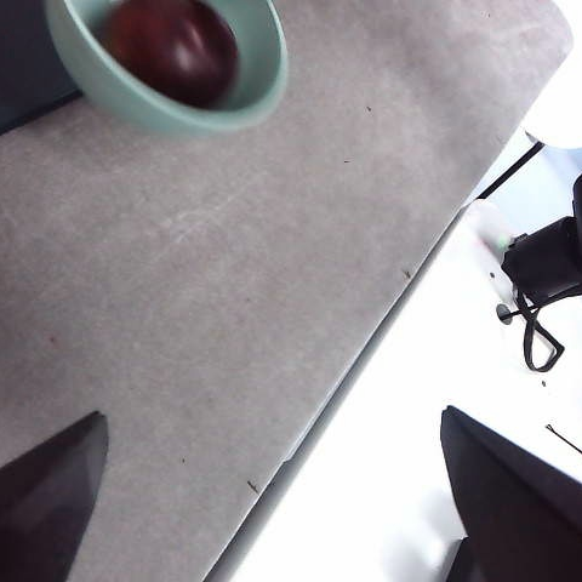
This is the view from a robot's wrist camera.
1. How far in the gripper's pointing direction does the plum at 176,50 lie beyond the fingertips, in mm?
210mm
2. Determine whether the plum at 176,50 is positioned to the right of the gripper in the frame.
no
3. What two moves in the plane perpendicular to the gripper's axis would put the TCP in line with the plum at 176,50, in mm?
53mm to the left; 88mm up
